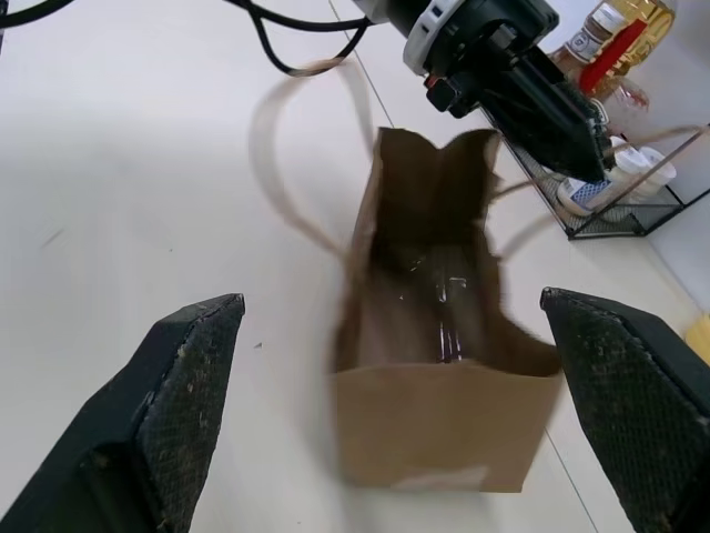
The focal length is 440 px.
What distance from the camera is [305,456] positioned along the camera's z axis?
0.872 feet

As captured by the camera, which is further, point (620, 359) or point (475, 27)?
point (475, 27)

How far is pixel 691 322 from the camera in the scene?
591 millimetres

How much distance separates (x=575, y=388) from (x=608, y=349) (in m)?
0.015

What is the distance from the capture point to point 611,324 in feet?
0.255

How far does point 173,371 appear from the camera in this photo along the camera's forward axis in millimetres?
66

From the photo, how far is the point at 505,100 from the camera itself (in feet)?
0.751

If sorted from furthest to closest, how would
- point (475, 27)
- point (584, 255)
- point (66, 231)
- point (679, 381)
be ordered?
1. point (584, 255)
2. point (66, 231)
3. point (475, 27)
4. point (679, 381)

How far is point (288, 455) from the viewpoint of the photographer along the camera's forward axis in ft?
0.860

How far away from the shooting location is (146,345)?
7.1 cm

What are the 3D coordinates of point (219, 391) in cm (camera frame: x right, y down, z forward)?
(-2.6, 2.5, 8.7)

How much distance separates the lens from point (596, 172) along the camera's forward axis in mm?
226

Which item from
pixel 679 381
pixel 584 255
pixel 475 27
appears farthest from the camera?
pixel 584 255

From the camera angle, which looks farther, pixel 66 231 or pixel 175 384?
pixel 66 231

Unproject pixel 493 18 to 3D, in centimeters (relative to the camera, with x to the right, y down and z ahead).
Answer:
(6.9, -12.0, 21.0)

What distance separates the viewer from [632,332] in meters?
0.074

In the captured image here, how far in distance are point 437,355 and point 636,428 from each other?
0.857 feet

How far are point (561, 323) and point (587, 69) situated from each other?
64.8cm

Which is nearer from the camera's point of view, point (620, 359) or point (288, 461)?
point (620, 359)

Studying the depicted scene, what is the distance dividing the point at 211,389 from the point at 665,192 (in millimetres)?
766

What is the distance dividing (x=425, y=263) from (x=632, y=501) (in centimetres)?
29.2

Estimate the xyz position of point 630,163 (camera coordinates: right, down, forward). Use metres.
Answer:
(0.362, -0.130, 0.557)
